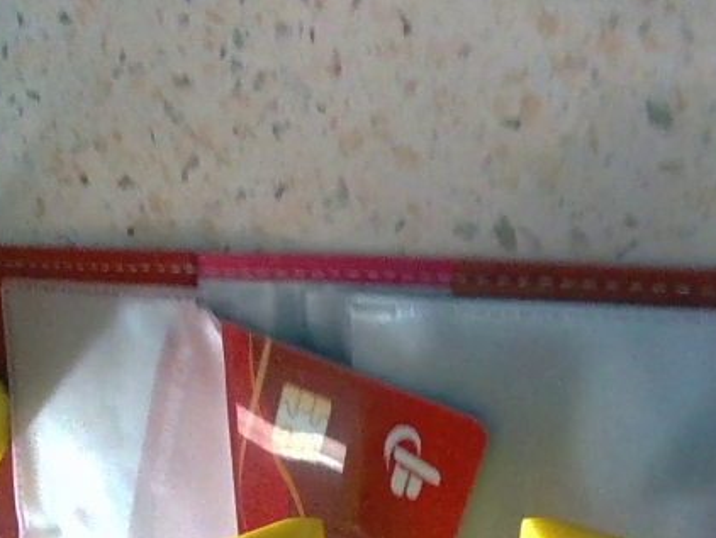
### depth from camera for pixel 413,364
4.1 in.

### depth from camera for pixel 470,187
3.9 in.

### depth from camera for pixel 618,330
3.7 in.

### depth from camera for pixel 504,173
3.8 in.

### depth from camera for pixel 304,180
4.3 in.

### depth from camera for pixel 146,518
4.9 in.

